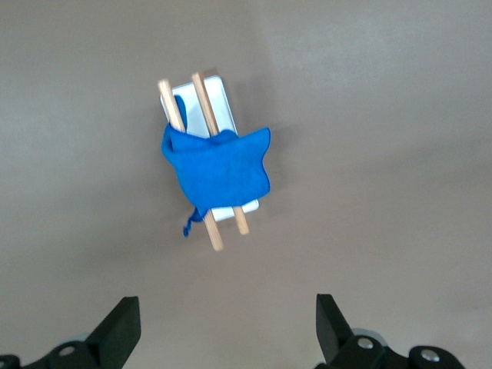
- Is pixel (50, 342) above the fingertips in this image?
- No
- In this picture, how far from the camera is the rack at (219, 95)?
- 49.6 cm
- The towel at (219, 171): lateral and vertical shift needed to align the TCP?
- 2.9 cm left / 6.3 cm up
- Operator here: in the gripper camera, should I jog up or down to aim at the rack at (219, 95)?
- Up
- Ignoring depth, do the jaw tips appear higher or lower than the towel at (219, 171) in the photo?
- Lower
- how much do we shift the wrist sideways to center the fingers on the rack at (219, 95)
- 3.8 cm left
